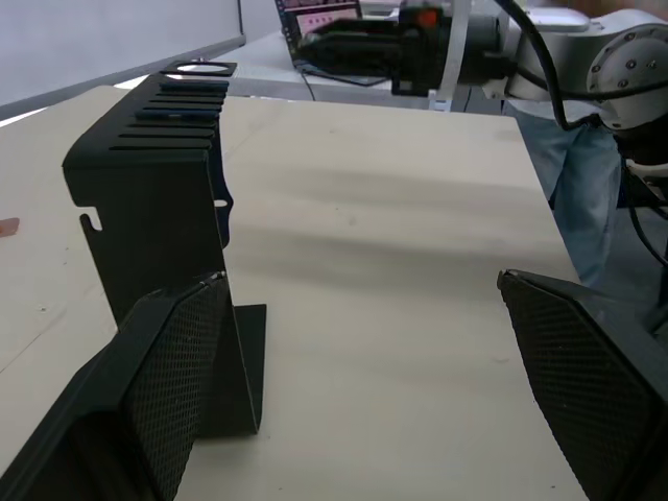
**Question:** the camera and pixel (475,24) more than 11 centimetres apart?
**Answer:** yep

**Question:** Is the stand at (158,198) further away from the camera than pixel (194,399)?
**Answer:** yep

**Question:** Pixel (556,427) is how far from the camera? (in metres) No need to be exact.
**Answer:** 0.08 metres.

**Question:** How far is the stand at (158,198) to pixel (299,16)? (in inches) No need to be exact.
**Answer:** Somewhere around 49 inches.

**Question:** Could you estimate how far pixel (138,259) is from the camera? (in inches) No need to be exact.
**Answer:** Around 6 inches.

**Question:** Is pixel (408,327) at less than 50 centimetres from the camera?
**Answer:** yep

